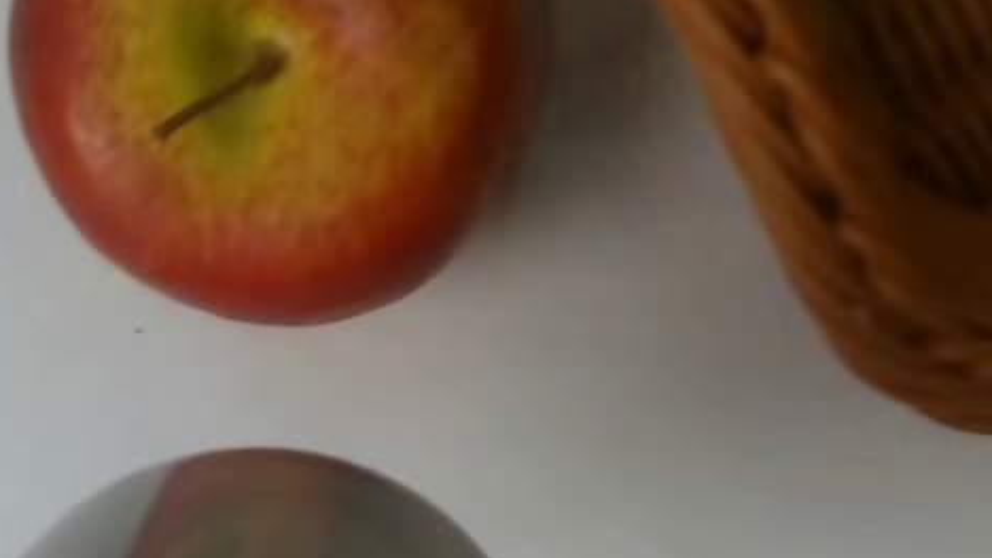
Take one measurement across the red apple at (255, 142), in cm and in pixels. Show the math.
Actual span ≈ 7.0 cm
Edges: (30, 142), (503, 142)
Span in the image = 503 - 30 = 473 px
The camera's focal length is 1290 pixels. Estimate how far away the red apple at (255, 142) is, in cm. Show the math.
Distance = focal length × actual span / span in the image = 1290 × 7.0 / 473 = 19.1 cm
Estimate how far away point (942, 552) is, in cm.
26.6
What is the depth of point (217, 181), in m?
0.186
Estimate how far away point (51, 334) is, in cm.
26.4
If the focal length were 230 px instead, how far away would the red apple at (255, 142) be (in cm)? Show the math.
Distance = focal length × actual span / span in the image = 230 × 7.0 / 473 = 3.4 cm
